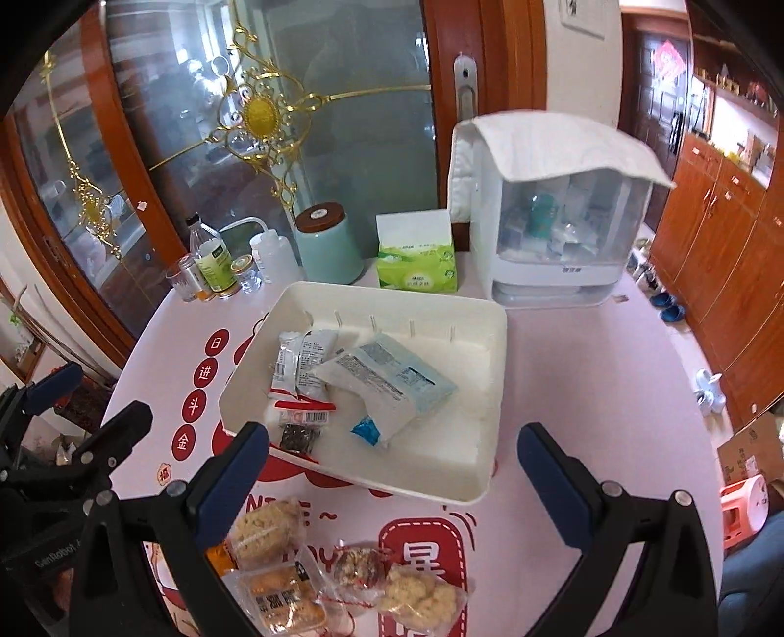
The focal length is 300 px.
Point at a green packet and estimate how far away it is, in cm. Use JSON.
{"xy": [415, 242], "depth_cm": 47.9}
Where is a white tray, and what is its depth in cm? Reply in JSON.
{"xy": [442, 456], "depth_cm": 33.1}
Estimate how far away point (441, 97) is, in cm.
35.8
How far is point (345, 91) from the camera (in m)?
0.36
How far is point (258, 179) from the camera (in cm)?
47.5
